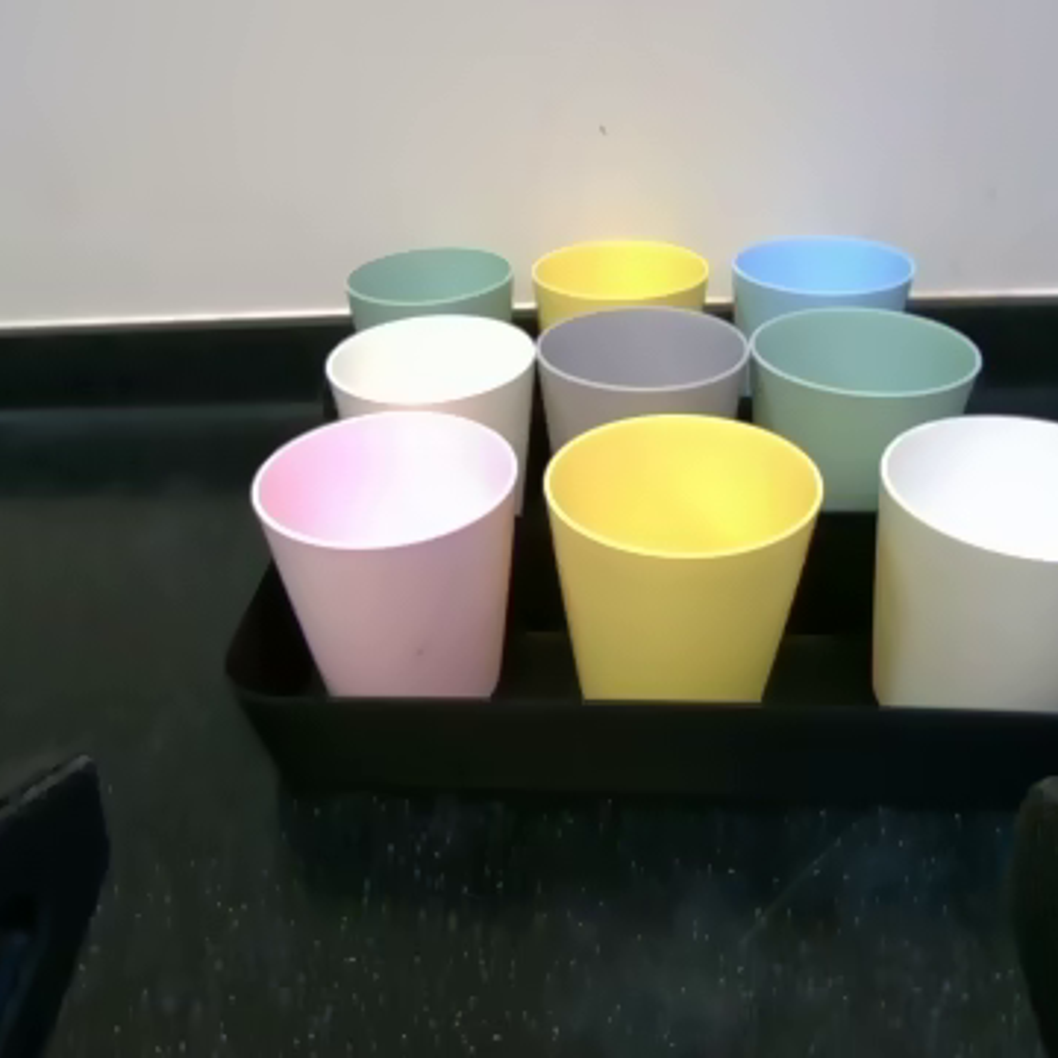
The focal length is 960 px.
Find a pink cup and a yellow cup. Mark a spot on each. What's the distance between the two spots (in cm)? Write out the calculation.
Pink cup: pixel (386, 489), depth ≈ 28.6 cm
Yellow cup: pixel (680, 489), depth ≈ 28.7 cm
Difference across the image ≈ 8.8 cm
Depth difference = 28.7 − 28.6 = 0.1 cm
Straight-line distance = √(difference across the image² + depth difference²) = √(8.8² + 0.1²) = 8.8 cm
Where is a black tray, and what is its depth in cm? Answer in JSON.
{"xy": [836, 750], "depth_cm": 25.7}
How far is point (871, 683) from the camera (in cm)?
30.8
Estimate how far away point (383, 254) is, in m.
0.462
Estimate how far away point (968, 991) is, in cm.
22.4
